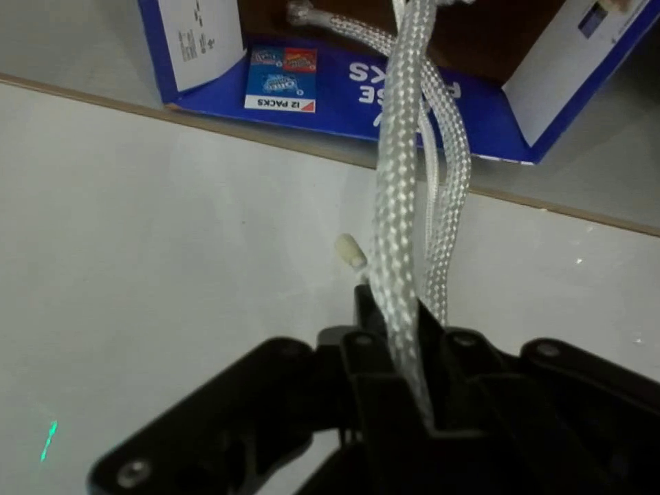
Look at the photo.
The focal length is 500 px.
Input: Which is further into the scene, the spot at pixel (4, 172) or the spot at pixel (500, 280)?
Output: the spot at pixel (500, 280)
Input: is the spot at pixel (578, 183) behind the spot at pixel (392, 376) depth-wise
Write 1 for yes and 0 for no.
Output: 1
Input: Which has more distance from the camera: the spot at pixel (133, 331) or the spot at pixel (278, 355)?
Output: the spot at pixel (133, 331)
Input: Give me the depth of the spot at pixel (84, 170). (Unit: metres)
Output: 0.289 m
